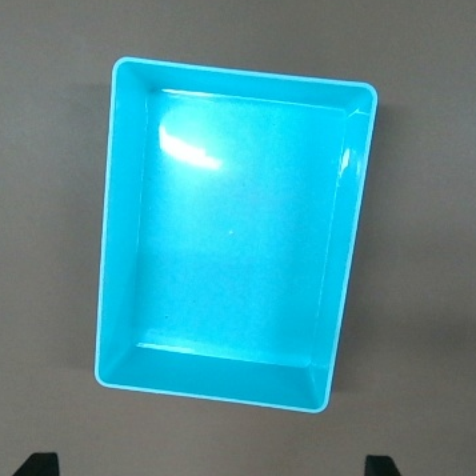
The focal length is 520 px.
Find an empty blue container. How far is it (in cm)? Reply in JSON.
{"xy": [234, 230], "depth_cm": 59.2}
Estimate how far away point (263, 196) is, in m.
0.583
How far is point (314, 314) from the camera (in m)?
0.610
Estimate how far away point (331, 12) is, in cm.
54.0
